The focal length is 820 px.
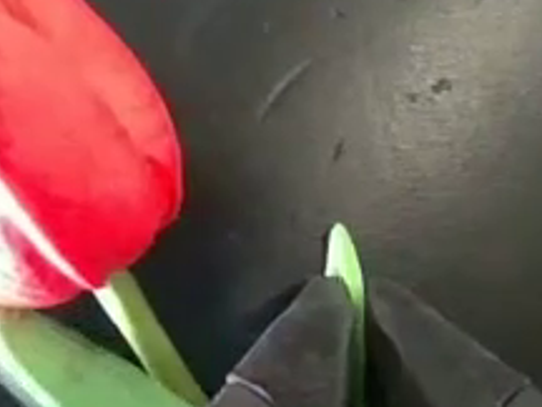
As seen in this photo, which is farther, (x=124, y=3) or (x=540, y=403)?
(x=124, y=3)

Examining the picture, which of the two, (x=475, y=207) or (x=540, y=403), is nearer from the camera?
(x=540, y=403)

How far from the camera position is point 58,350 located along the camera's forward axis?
0.100m

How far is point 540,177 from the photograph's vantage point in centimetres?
11.0

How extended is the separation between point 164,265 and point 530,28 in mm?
59

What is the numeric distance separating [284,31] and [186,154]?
0.021m

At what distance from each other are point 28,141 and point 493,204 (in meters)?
0.060

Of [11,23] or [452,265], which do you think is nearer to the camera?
[11,23]

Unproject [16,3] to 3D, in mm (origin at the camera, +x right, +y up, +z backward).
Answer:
(-28, 22, -89)

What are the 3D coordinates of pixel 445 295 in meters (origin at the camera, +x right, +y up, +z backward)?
(0.023, -0.012, -0.109)

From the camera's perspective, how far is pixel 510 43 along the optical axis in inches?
4.31

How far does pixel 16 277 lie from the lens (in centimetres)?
8.9

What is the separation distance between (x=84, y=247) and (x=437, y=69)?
0.052 m

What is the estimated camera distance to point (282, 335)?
0.086 meters

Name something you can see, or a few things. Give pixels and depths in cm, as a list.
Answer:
- green leaf (350, 272): 10.6 cm
- red tulip (3, 99): 8.5 cm

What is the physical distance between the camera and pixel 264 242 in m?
0.107

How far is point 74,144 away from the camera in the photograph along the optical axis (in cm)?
8.9

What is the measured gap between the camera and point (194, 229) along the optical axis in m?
0.107
